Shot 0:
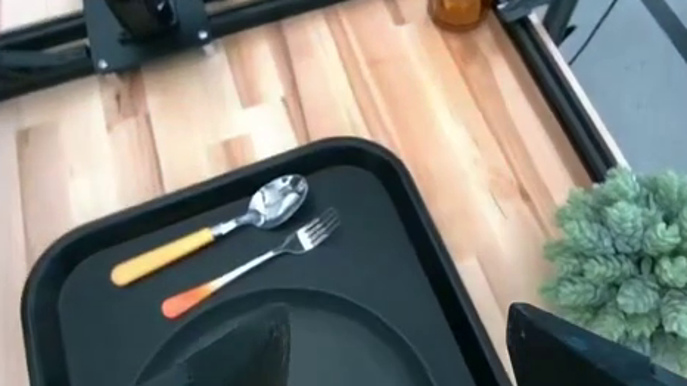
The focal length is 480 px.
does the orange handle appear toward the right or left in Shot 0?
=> left
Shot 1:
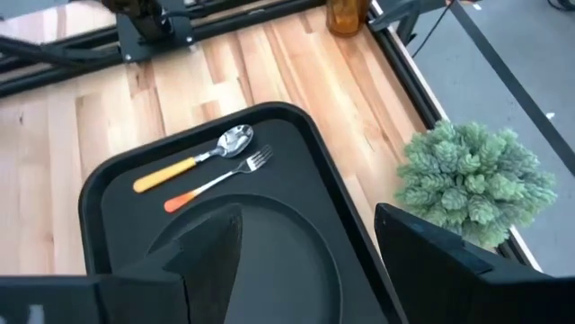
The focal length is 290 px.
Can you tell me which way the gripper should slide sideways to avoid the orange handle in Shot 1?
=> right
